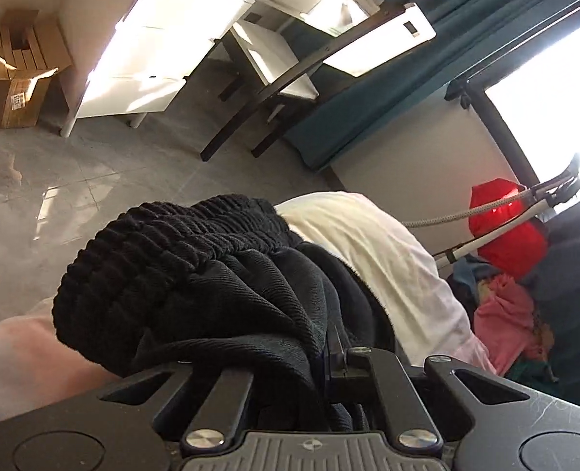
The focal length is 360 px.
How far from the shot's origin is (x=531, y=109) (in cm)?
144.0

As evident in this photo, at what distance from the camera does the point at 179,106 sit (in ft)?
4.755

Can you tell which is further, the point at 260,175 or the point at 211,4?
the point at 260,175

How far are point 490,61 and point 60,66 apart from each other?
5.916ft

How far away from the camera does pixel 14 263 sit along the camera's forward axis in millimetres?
722

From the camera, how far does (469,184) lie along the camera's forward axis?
5.309 ft

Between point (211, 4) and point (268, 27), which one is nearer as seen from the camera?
point (211, 4)

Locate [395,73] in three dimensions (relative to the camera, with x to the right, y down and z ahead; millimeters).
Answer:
(492, -775, 1558)

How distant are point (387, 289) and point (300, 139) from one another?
4.790ft

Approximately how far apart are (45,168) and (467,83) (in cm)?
182.6

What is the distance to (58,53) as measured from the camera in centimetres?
79.9

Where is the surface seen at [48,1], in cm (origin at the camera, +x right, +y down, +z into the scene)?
(-79.1, -75.8, 79.5)

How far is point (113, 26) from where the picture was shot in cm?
72.0

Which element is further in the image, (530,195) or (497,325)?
(497,325)

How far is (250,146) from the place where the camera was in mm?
1667

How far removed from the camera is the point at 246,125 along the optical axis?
5.667 ft

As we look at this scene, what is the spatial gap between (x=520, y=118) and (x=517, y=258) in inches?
30.11
